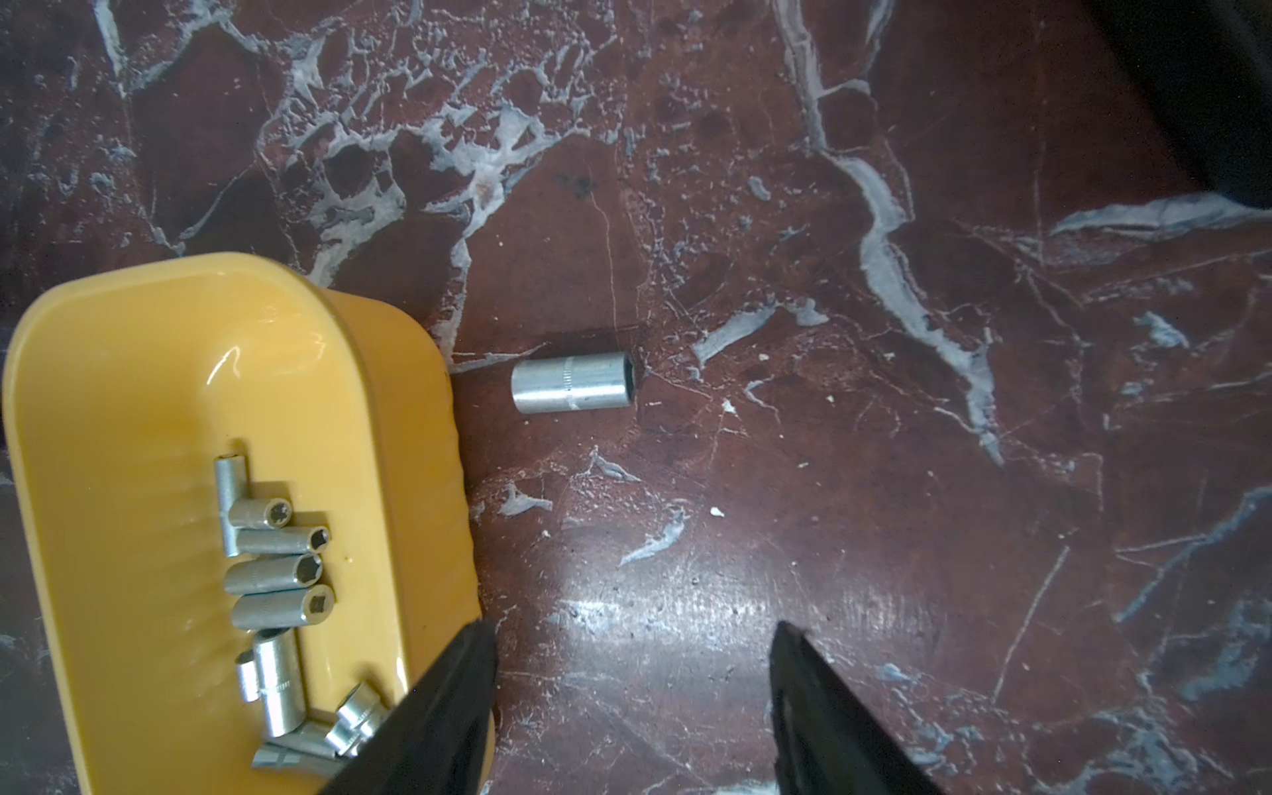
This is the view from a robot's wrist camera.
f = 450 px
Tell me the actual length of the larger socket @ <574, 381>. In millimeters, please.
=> 48
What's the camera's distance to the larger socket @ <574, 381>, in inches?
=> 6.7
